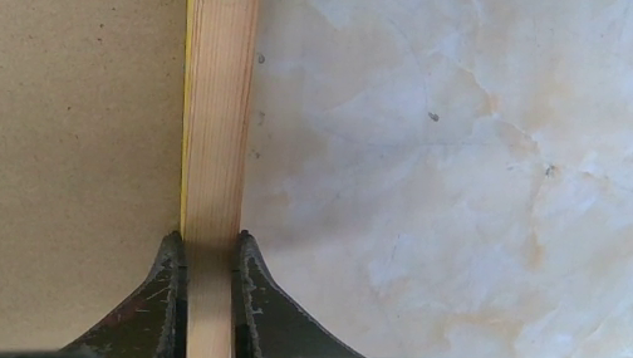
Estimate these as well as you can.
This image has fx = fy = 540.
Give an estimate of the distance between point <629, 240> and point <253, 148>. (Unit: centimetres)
14.0 cm
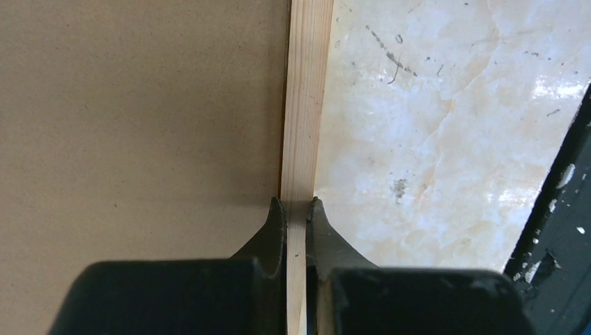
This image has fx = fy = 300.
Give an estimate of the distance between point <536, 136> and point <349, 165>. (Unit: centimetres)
9.5 cm
